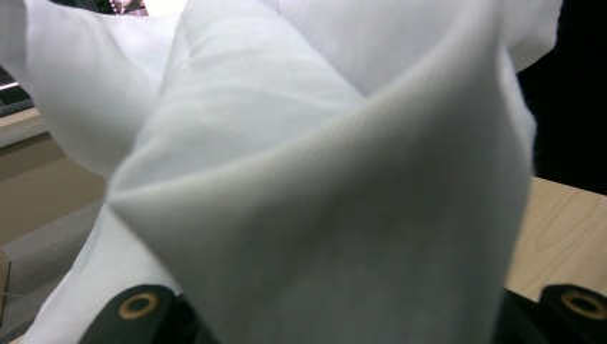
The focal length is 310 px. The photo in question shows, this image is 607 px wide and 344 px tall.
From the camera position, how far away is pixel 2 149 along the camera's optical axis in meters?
1.14

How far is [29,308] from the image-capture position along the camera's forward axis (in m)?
1.35

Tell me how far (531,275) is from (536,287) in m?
0.01

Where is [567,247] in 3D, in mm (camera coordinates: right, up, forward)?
(271, -76, 315)

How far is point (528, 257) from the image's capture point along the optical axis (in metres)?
0.31

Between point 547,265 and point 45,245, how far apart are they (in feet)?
7.42

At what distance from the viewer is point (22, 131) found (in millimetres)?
1151

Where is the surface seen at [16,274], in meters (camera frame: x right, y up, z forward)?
(-1.454, -0.517, 1.567)

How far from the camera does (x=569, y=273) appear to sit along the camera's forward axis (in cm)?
29.2

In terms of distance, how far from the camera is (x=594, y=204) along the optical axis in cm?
35.5

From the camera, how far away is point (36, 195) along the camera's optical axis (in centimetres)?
125.3

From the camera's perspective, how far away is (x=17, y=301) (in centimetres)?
139.4

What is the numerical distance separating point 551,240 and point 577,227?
0.04 meters

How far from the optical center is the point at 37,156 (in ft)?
3.98

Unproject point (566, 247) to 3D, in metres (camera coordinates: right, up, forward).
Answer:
(0.269, -0.077, 0.315)
